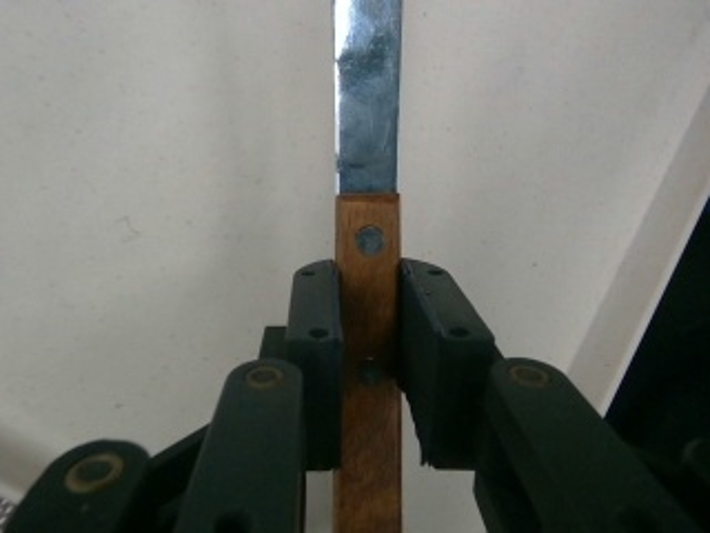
the spot at pixel x=276, y=218 camera distance	134 millimetres
the spot at pixel x=105, y=216 camera distance	120 millimetres
range to the knife at x=369, y=167	93 millimetres
